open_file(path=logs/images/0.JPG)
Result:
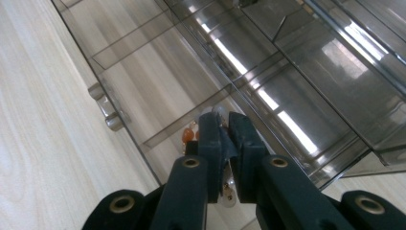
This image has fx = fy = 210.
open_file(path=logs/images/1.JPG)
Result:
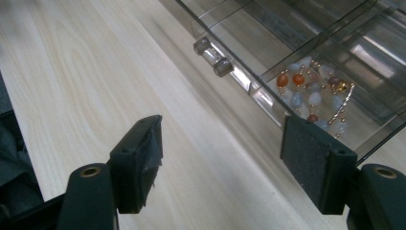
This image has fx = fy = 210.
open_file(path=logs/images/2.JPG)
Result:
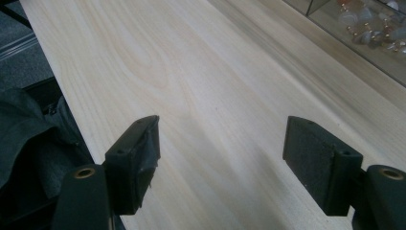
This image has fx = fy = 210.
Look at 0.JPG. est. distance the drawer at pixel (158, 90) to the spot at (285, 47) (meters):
0.11
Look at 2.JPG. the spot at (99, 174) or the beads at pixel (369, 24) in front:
spot at (99, 174)
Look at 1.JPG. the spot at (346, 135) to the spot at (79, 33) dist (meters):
0.27
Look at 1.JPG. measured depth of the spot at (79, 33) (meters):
0.22
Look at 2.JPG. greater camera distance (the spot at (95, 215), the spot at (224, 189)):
spot at (224, 189)
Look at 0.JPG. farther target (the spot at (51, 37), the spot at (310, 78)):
spot at (51, 37)
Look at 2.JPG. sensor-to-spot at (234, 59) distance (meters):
0.16
